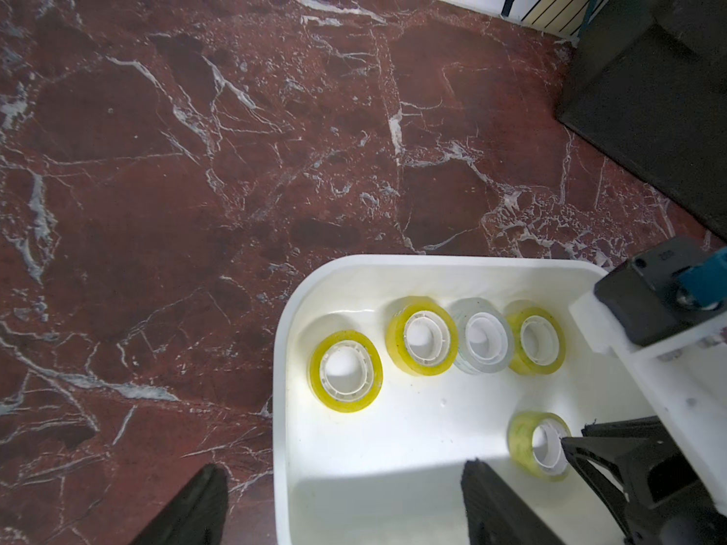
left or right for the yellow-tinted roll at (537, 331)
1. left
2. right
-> 2. right
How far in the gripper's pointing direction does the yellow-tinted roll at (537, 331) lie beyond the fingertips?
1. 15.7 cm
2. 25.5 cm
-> 1. 15.7 cm
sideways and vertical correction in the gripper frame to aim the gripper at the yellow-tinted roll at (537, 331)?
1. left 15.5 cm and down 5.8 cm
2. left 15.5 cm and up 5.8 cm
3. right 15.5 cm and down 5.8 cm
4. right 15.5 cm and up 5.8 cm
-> 3. right 15.5 cm and down 5.8 cm
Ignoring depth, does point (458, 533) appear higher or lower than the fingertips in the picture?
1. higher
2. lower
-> 2. lower
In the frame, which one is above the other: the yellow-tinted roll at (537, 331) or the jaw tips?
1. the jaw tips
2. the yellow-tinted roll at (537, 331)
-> 2. the yellow-tinted roll at (537, 331)
